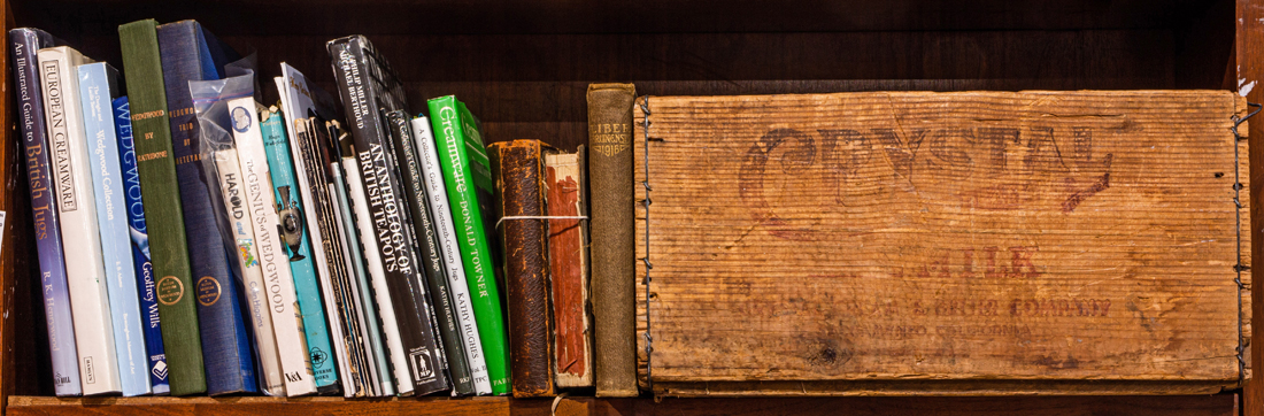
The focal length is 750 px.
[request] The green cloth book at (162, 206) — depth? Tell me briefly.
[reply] Approximately 58.6 cm.
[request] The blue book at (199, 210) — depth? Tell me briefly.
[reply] Approximately 58.7 cm.
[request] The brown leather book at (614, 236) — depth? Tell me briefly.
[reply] Approximately 57.8 cm.
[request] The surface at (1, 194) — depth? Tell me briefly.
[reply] Approximately 59.7 cm.
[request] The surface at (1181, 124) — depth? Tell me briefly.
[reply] Approximately 56.0 cm.
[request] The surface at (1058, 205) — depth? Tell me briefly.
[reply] Approximately 55.9 cm.
